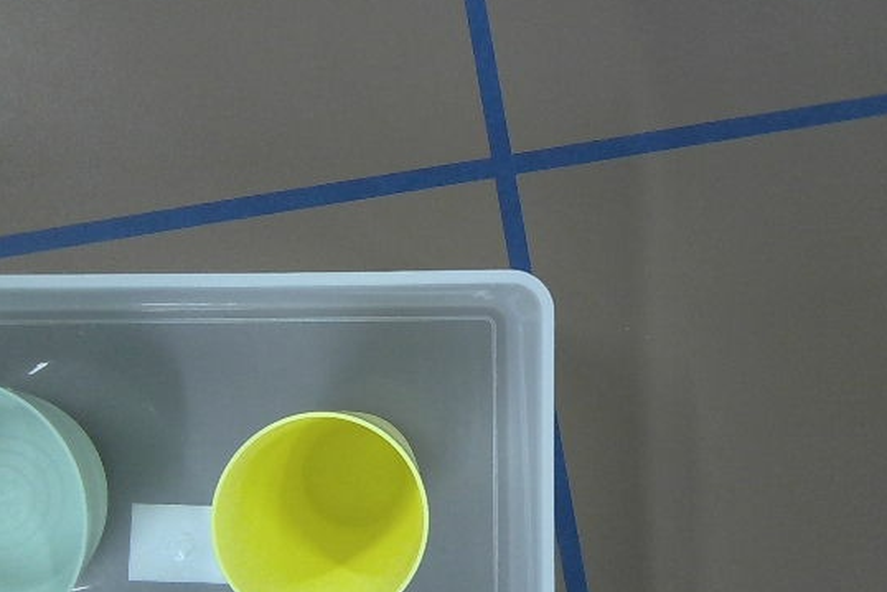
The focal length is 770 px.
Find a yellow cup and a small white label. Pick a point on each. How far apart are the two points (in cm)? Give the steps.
Yellow cup: pixel (320, 505), depth ≈ 34.7 cm
Small white label: pixel (170, 551), depth ≈ 35.0 cm
Offset in the image plane ≈ 7.3 cm
Depth offset = 35.0 - 34.7 = 0.3 cm
Total distance = √(offset in the image plane² + depth offset²) = √(7.3² + 0.3²) = 7.3 cm
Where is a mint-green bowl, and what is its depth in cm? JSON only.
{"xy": [38, 477], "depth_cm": 34.8}
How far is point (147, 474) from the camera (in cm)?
35.2
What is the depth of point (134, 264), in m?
0.358
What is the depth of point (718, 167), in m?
0.370
